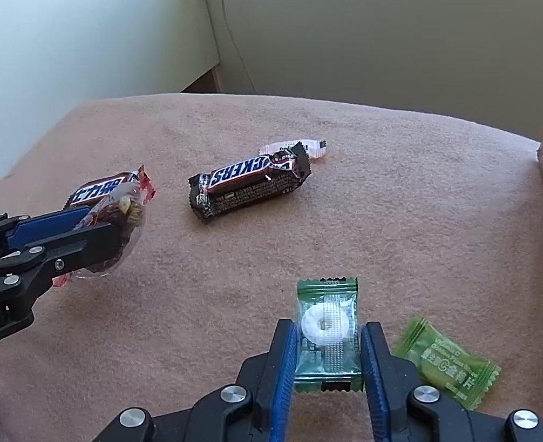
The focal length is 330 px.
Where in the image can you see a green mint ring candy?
(327, 332)

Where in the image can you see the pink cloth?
(430, 207)

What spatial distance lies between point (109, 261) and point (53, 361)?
7.8 centimetres

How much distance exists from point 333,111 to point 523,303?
0.21 meters

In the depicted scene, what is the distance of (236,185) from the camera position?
0.20 metres

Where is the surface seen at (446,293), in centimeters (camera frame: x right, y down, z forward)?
(8.3, 3.4, 14.2)

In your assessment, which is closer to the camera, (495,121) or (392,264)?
(392,264)

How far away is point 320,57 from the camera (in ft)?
2.06

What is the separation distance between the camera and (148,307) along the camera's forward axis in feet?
0.57

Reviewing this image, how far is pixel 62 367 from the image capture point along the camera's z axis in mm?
155

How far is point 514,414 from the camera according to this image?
0.174 ft

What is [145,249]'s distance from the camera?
204 millimetres

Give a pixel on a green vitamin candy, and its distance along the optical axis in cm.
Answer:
[447, 365], 11.5 cm

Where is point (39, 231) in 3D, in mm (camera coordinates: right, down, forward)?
(-135, 3, 158)

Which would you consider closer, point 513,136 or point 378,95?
point 513,136

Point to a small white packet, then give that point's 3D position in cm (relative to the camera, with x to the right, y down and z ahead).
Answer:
(293, 146), at (1.5, -5.3, 23.2)

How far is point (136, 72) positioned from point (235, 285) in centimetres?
56.5

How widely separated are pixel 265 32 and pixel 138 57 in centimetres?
26.9

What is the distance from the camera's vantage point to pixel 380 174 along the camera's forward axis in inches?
8.11

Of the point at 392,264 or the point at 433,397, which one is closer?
the point at 433,397

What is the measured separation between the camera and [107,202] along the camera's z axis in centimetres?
16.0
